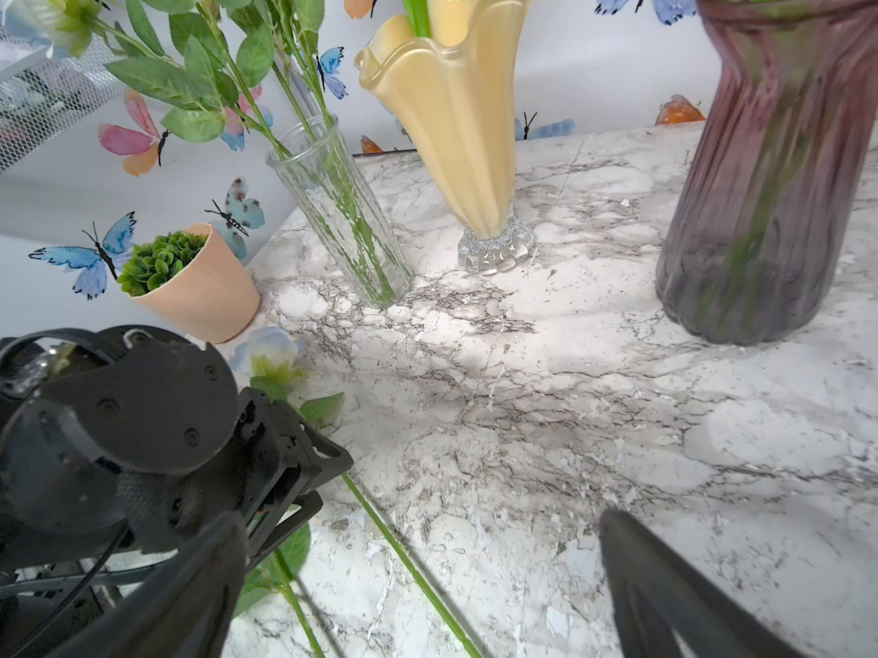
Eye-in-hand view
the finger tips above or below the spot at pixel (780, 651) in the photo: above
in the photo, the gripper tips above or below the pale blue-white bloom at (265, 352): below
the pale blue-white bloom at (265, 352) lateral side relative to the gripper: left
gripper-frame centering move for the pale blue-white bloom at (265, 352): 167 mm left, then 118 mm down
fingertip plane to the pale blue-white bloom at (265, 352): 288 mm
